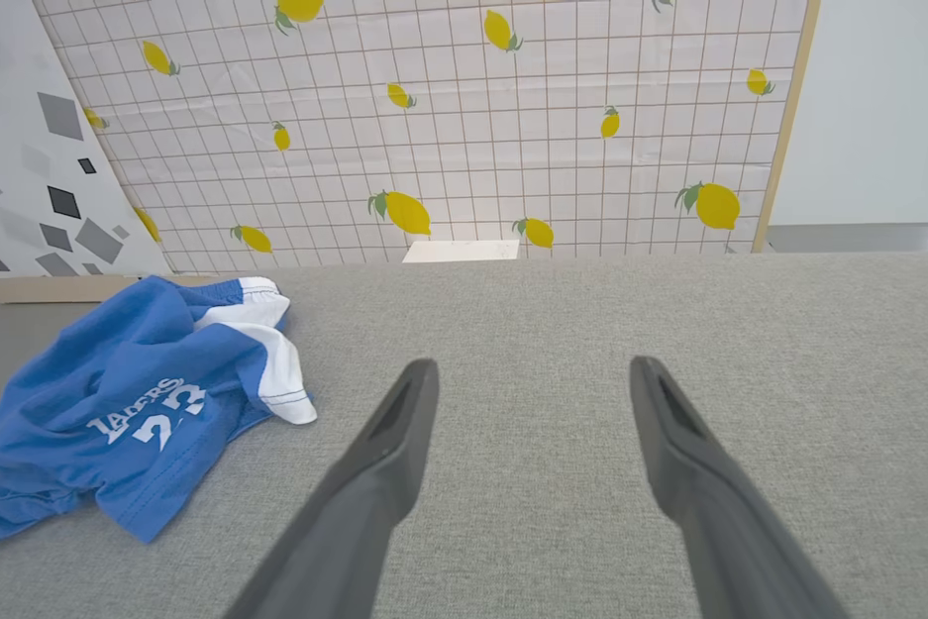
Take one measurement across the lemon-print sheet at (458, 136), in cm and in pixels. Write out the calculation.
Real size ≈ 123.0 cm
Endpoints: (97, 136), (778, 136)
Size in pixels = 778 - 97 = 681 px
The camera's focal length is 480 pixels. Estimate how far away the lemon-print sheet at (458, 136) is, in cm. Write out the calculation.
Distance = focal length · real size / size in pixels = 480 · 123.0 / 681 = 86.7 cm
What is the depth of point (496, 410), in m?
0.279
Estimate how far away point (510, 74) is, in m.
0.775
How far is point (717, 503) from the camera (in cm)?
7.0
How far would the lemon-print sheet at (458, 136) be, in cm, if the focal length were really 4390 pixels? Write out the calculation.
Distance = focal length · real size / size in pixels = 4390 · 123.0 / 681 = 792.9 cm
